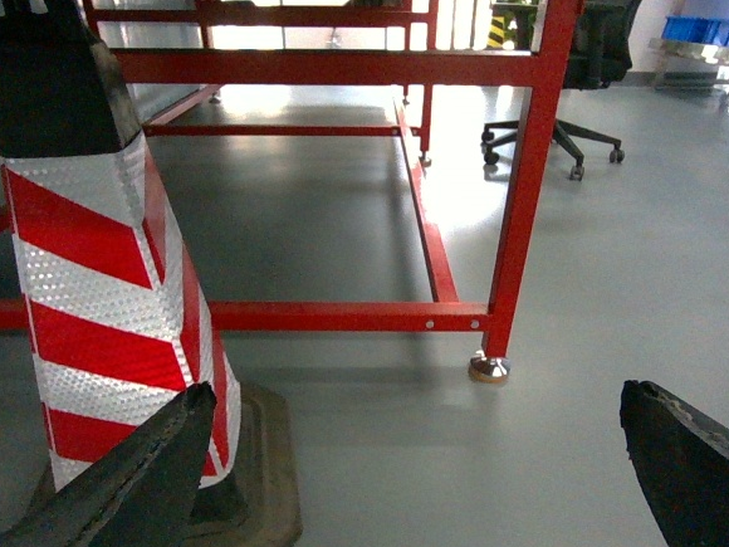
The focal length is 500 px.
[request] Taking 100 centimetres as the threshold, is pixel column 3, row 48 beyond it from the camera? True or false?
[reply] False
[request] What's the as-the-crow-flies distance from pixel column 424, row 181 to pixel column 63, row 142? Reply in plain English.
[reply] Roughly 110.5 centimetres in a straight line.
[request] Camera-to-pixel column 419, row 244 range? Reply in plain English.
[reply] The camera is 144.1 centimetres from pixel column 419, row 244.
